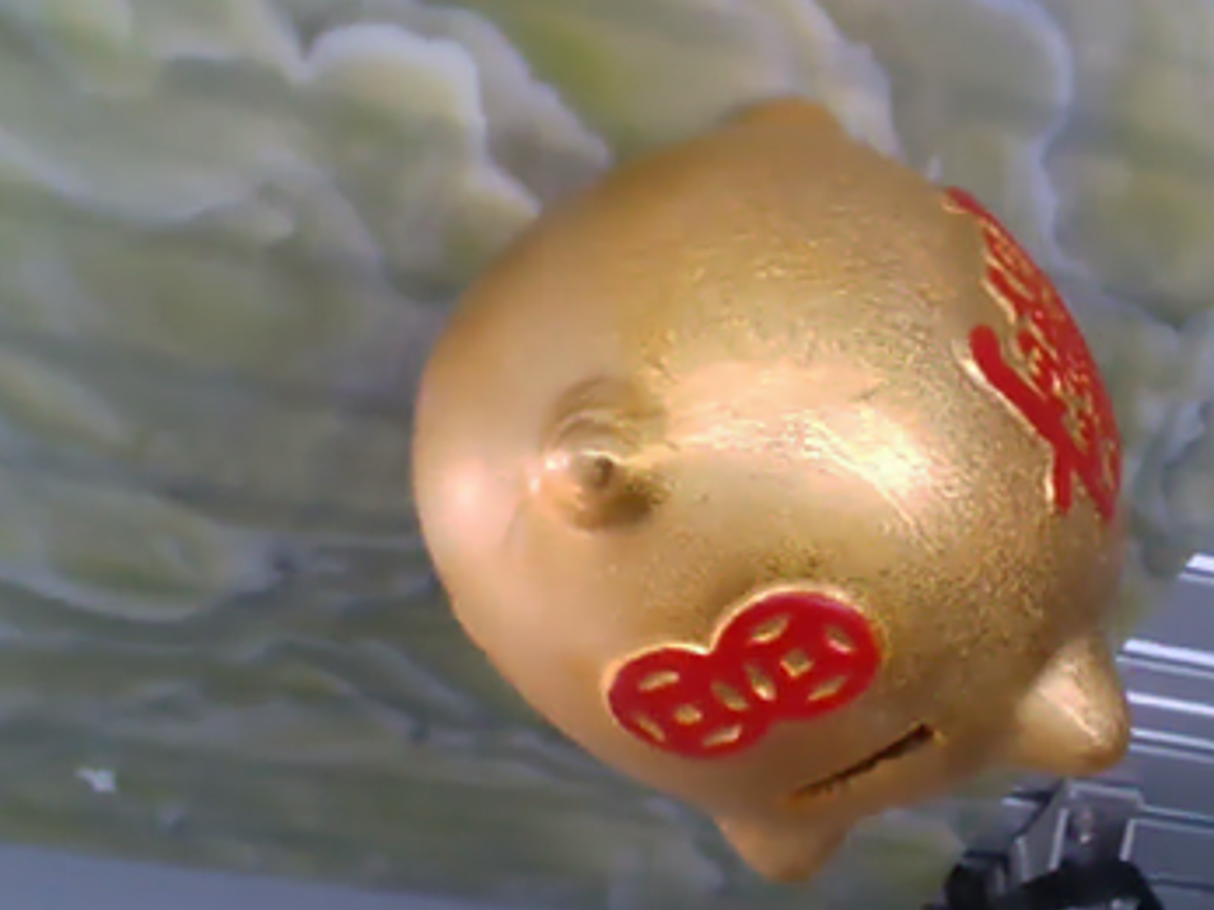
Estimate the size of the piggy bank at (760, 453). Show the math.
Actual span ≈ 13.0 cm
Edge pixels: (643, 160), (900, 804)
Apparent span = √((900 - 643)² + (804 - 160)²) = 693 px
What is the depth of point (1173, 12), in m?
0.314
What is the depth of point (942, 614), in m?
0.269
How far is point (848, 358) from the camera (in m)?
0.255
